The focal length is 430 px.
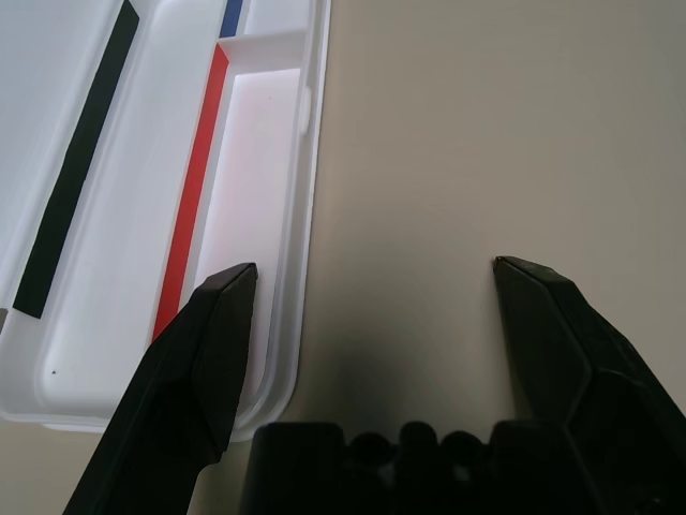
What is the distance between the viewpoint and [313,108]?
0.465ft

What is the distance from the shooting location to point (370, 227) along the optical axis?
131mm

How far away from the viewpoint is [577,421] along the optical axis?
0.080 metres

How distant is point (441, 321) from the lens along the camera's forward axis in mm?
118

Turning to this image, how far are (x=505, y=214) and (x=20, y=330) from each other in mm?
150

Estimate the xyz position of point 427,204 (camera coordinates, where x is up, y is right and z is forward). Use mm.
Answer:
(17, 26, 130)

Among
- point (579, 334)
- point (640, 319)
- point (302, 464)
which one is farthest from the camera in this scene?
point (640, 319)

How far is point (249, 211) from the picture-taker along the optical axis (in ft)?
0.447

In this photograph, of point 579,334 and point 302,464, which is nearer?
point 302,464

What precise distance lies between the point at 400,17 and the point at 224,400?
14.5 cm

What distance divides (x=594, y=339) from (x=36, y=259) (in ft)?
0.521

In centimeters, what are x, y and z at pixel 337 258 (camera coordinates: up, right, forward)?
(0.0, -0.2, 12.9)

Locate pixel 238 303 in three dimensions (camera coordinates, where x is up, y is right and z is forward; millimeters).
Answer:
(-11, -27, 109)

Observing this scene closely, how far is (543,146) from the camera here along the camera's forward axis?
0.420 ft

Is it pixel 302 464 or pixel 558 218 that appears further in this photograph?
pixel 558 218

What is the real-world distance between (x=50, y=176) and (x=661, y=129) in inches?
7.83

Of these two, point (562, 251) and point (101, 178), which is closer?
point (562, 251)

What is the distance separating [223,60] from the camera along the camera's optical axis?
15.4 centimetres

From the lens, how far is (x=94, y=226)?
0.149 meters

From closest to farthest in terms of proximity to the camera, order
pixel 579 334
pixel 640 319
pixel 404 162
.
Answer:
1. pixel 579 334
2. pixel 640 319
3. pixel 404 162

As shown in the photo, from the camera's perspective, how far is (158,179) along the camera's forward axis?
15.2 cm

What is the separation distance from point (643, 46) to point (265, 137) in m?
0.130

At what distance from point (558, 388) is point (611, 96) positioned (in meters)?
0.100
